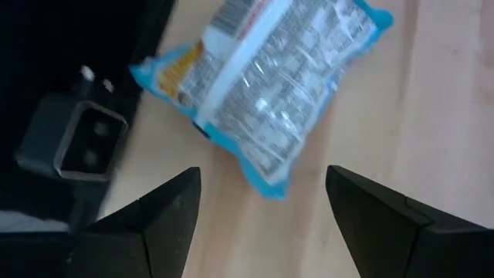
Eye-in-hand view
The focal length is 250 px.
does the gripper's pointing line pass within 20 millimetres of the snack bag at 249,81 no
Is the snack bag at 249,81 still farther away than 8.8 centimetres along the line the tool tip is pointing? no
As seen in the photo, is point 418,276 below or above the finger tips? below
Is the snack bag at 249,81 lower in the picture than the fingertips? no
